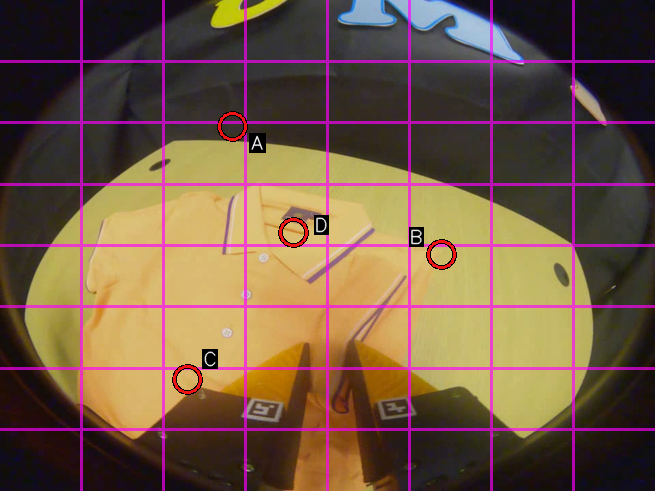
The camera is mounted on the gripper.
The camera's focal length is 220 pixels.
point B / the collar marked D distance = 6.7 in
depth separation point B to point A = 7.1 in
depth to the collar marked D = 9.0 in
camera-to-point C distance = 4.5 in
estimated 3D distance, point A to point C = 21.4 in
